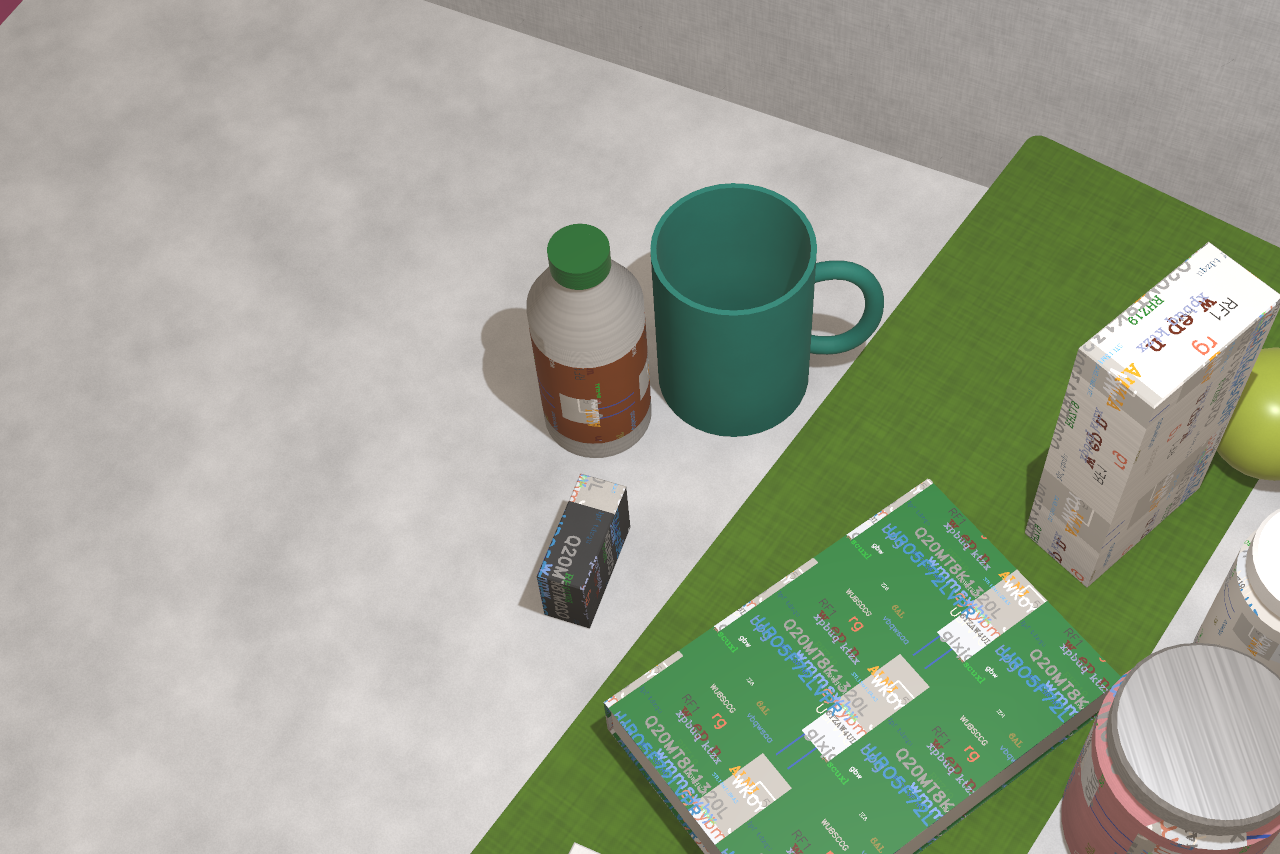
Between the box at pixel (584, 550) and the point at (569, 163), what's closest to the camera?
the box at pixel (584, 550)

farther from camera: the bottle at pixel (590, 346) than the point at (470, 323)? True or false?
false

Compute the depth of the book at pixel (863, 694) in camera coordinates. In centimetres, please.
83.2 cm

